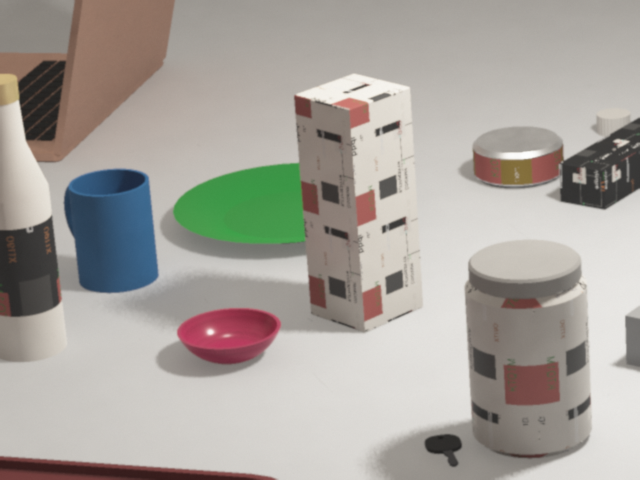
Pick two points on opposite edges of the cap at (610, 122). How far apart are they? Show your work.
True span ≈ 3.1 cm
Edges: (597, 122), (629, 122)
Span in the image = 629 - 597 = 32 px
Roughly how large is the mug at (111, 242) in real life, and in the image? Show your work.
True span ≈ 11.2 cm
Edges: (104, 170), (116, 292)
Span in the image = √((116 - 104)² + (292 - 170)²) = 123 px
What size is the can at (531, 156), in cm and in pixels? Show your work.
True span ≈ 8.4 cm
Edges: (473, 159), (563, 155)
Span in the image = √((563 - 473)² + (159 - 155)²) = 90 px
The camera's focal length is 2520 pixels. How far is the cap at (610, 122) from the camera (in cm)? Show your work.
Depth = focal length × true span / span in the image = 2520 × 3.1 / 32 = 244.1 cm
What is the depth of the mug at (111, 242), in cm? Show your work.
Depth = focal length × true span / span in the image = 2520 × 11.2 / 123 = 229.5 cm
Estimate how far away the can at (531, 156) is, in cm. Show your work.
Depth = focal length × true span / span in the image = 2520 × 8.4 / 90 = 235.2 cm
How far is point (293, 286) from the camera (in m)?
2.15
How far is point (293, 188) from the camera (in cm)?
236.8
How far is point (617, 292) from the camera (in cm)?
209.0
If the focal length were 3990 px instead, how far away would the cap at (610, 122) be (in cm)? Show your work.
Depth = focal length × true span / span in the image = 3990 × 3.1 / 32 = 386.5 cm
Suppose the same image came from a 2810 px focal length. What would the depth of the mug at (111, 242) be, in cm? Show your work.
Depth = focal length × true span / span in the image = 2810 × 11.2 / 123 = 255.9 cm
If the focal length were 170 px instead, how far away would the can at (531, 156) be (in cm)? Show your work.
Depth = focal length × true span / span in the image = 170 × 8.4 / 90 = 15.9 cm
